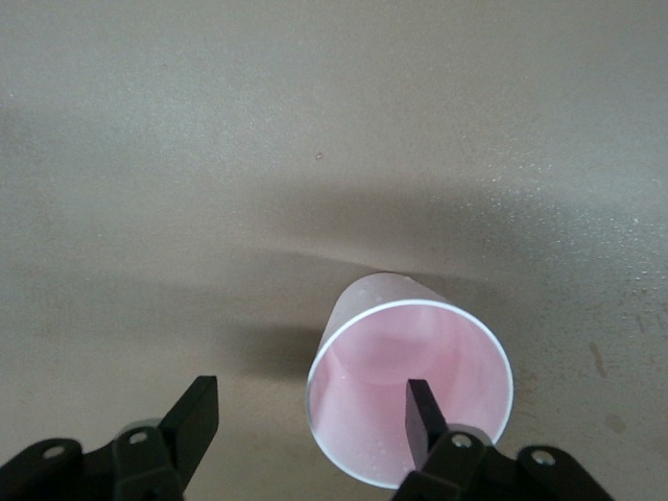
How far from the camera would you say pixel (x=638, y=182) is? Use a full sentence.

The distance between the lens and pixel (x=638, y=182) is 8.5 in.

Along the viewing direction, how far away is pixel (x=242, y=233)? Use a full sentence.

The camera depth at pixel (x=242, y=233) is 8.5 in.

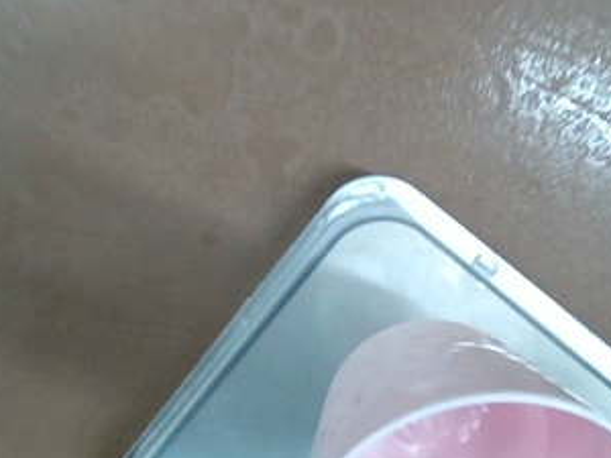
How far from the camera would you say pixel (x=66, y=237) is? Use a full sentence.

The distance between the lens and pixel (x=66, y=237) is 11.2 in.

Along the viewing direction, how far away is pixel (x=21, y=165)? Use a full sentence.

The camera depth at pixel (x=21, y=165) is 11.1 in.

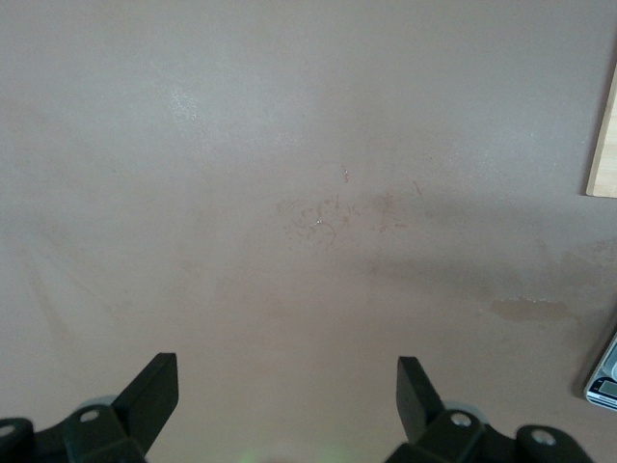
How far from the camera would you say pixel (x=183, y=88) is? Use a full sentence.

The distance between the lens and pixel (x=183, y=88) is 21.3 in.

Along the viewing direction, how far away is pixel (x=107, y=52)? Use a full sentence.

The camera depth at pixel (x=107, y=52) is 21.1 in.

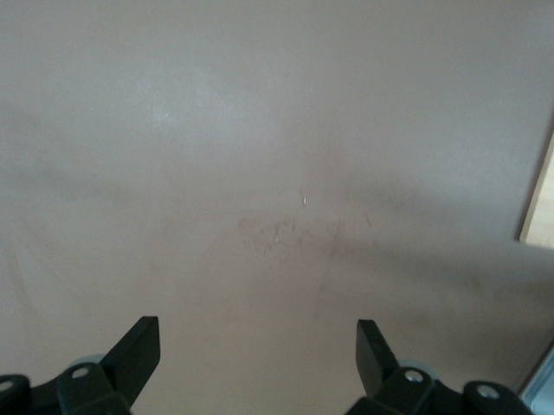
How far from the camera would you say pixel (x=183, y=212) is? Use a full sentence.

The distance between the lens and pixel (x=183, y=212) is 22.4 in.

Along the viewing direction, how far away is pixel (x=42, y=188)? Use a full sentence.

The camera depth at pixel (x=42, y=188) is 22.8 in.

